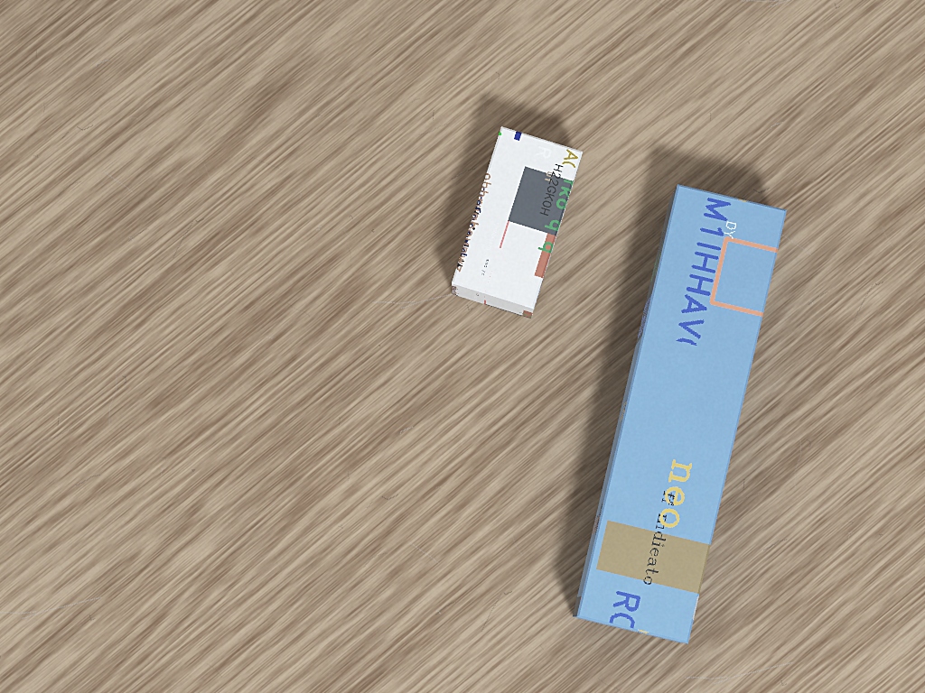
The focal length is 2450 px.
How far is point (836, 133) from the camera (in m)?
1.005
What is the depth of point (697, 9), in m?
1.011
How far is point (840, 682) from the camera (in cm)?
98.1
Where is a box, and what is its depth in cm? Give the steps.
Position in the image: (679, 414)
Opposite edges: (630, 630), (731, 196)
Span in pixels = √((731 − 630)² + (630 − 196)²) = 446 px
Physical span ≈ 17.4 cm
Depth = focal length × physical span ÷ span in pixels = 2450 × 17.4 ÷ 446 = 95.6 cm
